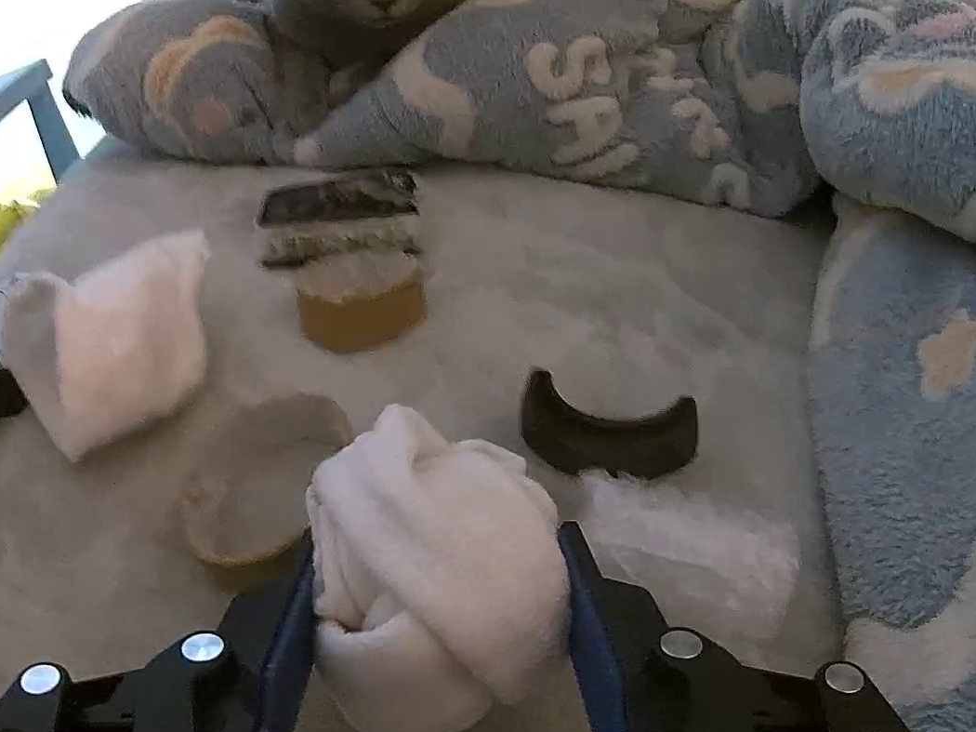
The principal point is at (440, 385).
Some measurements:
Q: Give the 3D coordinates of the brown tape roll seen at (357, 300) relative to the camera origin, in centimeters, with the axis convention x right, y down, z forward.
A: (-2.7, -2.9, 18.6)
